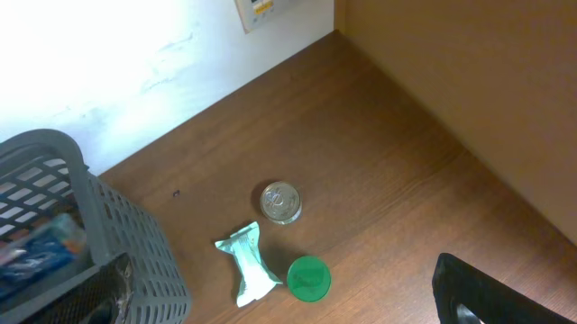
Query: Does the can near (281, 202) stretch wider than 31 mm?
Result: Yes
